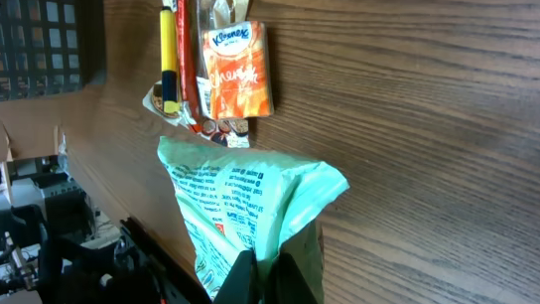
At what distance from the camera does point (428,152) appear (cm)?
19.8

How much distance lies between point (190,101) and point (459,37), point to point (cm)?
22.0

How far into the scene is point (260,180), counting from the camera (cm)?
9.6

